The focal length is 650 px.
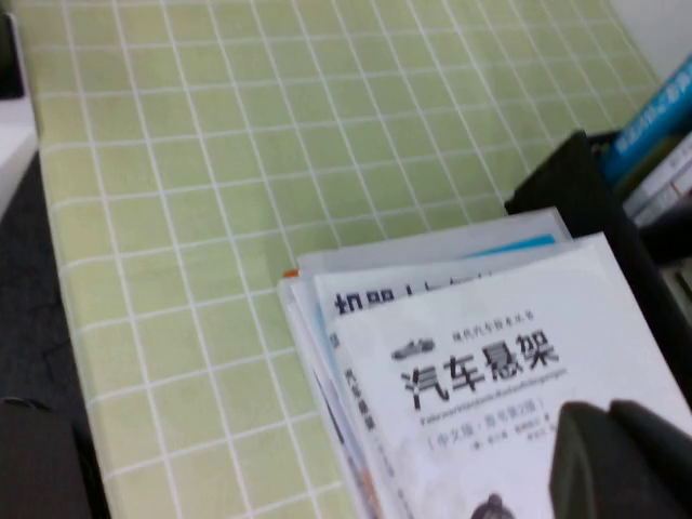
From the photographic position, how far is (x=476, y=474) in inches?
14.38

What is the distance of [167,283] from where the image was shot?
45.0 cm

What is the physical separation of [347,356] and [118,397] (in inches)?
5.85

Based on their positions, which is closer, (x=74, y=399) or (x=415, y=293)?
(x=415, y=293)

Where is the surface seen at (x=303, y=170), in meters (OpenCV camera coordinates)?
(-0.027, -0.078, 0.526)

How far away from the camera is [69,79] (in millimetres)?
502

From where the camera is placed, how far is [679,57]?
668 mm

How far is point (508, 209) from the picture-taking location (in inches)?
22.50

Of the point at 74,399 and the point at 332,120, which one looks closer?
the point at 332,120

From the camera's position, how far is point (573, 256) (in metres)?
0.453

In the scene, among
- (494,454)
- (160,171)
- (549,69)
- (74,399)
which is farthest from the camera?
(74,399)

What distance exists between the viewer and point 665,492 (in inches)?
3.27

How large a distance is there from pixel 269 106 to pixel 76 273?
0.214 metres

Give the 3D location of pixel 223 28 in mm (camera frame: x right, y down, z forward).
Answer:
(-99, -207, 569)

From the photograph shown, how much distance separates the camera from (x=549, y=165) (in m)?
0.517

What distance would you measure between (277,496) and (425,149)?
1.050ft

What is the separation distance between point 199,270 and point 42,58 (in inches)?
8.34

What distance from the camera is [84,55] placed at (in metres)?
0.516

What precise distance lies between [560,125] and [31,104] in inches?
18.12

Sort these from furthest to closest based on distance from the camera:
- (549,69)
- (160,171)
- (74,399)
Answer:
1. (74,399)
2. (549,69)
3. (160,171)

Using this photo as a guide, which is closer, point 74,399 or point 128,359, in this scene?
point 128,359

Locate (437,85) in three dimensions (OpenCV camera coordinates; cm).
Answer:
(9.3, -16.9, 61.1)

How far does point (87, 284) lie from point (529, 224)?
31.8 centimetres
